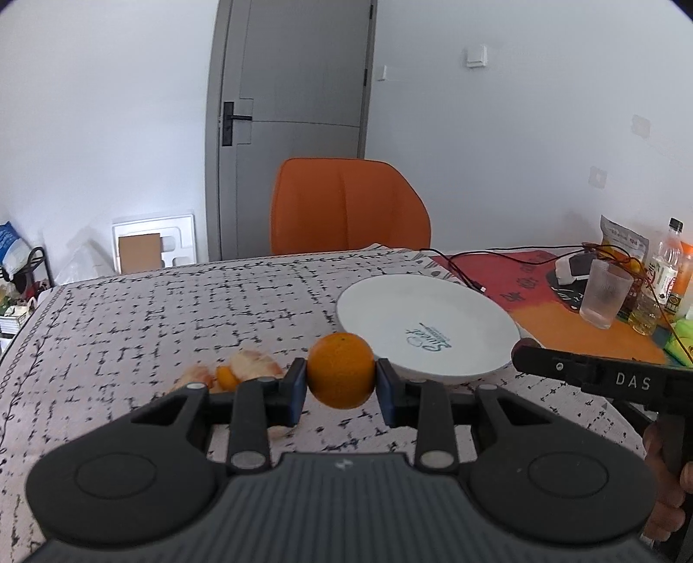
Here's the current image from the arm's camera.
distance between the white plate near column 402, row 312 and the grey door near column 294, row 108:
59 in
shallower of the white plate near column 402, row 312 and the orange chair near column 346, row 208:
the white plate
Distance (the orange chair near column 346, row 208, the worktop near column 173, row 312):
24 in
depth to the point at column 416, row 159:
53 in
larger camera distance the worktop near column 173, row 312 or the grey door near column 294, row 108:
the grey door
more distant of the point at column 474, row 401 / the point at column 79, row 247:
the point at column 79, row 247
